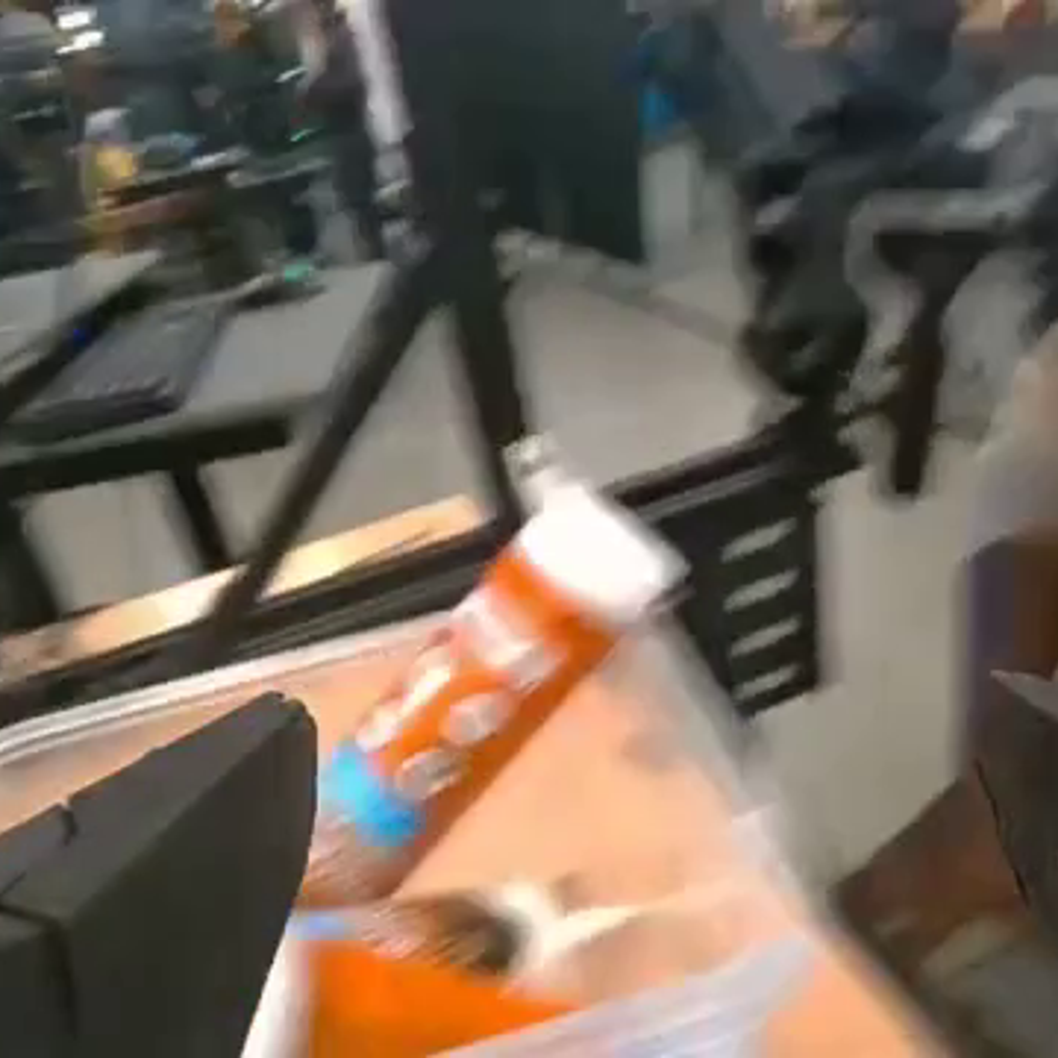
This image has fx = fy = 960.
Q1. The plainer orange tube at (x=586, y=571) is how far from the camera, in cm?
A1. 28.5

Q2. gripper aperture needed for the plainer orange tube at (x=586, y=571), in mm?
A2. 44

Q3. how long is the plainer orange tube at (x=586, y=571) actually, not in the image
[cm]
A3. 15.8

